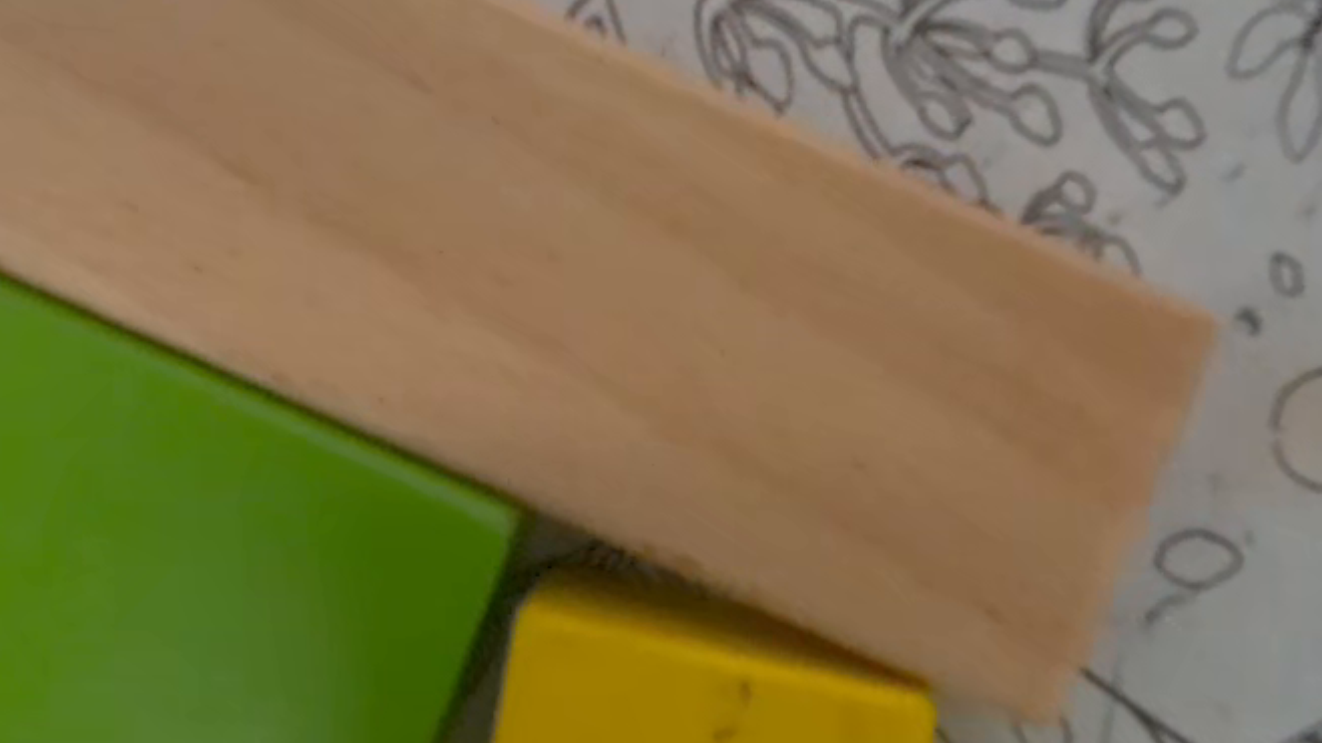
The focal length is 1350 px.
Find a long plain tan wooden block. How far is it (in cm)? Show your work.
Pixel: (215, 111)
Endpoints: (427, 459), (612, 42)
Apparent size = sqrt((612 - 427)^2 + (459 - 42)^2) = 456 px
Actual size ≈ 3.0 cm
Distance from the camera = focal length * actual size / apparent size = 1350 * 3.0 / 456 = 8.9 cm
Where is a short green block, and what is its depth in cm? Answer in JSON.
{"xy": [95, 563], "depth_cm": 9.4}
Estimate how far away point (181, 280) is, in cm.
9.4
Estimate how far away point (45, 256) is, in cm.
9.4
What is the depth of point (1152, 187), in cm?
10.4
